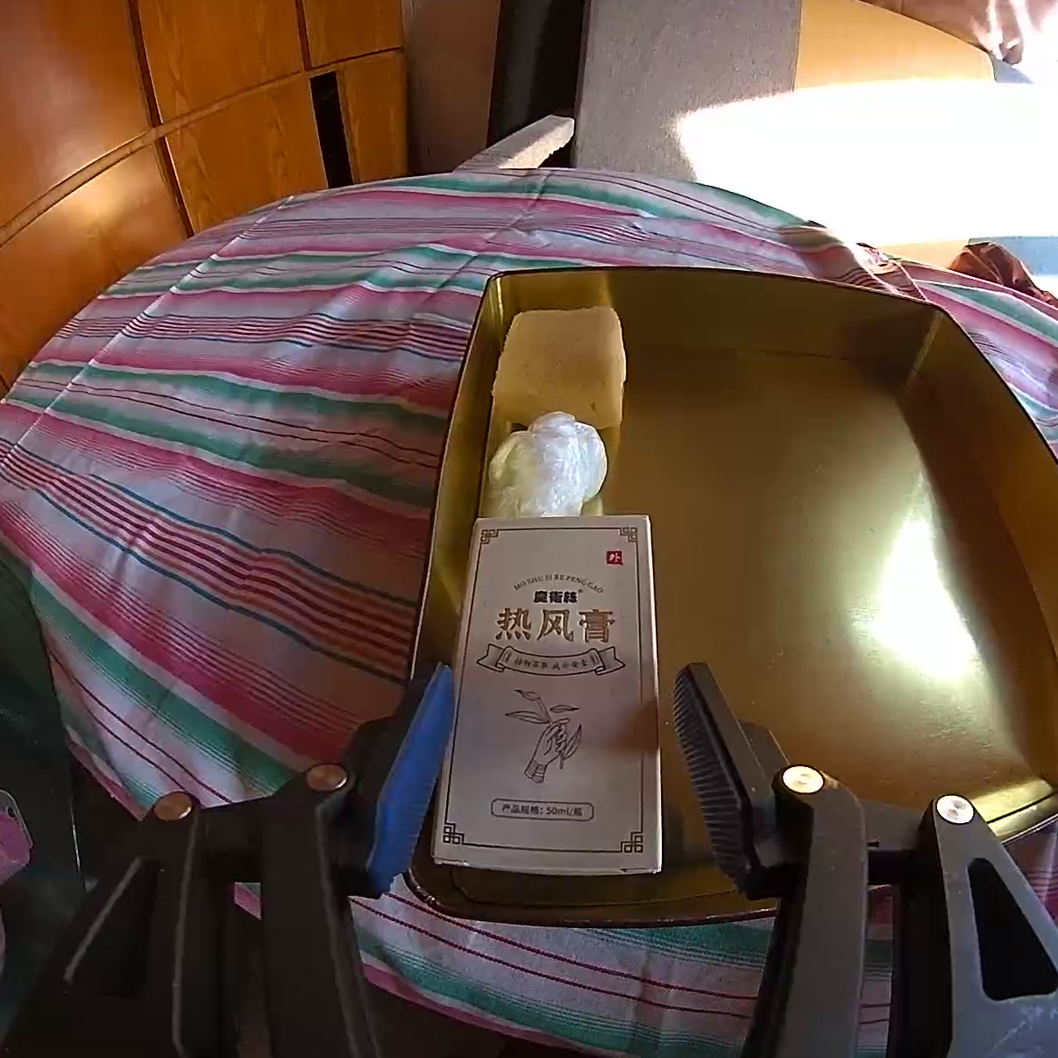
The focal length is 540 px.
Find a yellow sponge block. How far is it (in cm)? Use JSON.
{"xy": [562, 359], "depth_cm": 23.5}
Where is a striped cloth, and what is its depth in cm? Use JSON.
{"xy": [206, 474], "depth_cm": 24.6}
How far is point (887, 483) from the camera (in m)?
0.23
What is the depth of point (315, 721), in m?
0.17
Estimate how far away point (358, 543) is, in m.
0.22
